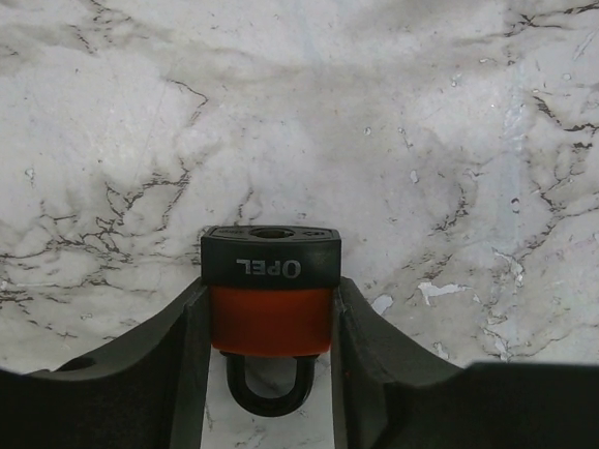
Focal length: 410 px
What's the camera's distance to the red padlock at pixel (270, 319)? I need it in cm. ~12.8 cm
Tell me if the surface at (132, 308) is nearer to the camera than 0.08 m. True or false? false
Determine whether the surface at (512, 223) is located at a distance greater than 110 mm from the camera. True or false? true
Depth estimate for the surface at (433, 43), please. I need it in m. ~0.144 m
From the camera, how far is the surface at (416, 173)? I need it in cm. ~14.9 cm
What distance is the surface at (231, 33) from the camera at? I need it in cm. ~14.0 cm
